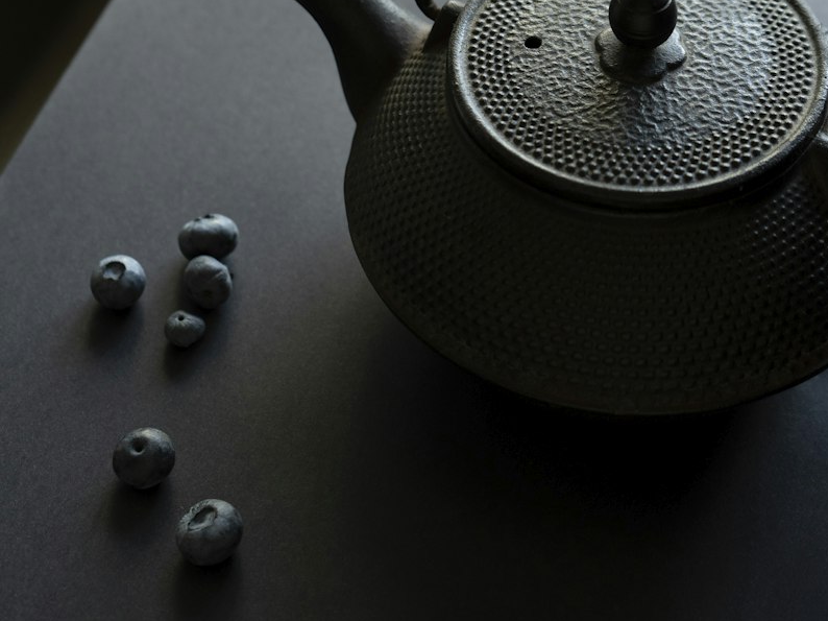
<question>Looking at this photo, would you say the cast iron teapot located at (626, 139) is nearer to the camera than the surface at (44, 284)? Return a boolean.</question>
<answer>True</answer>
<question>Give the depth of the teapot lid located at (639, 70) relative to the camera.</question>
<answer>Approximately 490 millimeters</answer>
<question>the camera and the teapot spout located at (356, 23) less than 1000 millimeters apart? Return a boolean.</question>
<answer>True</answer>
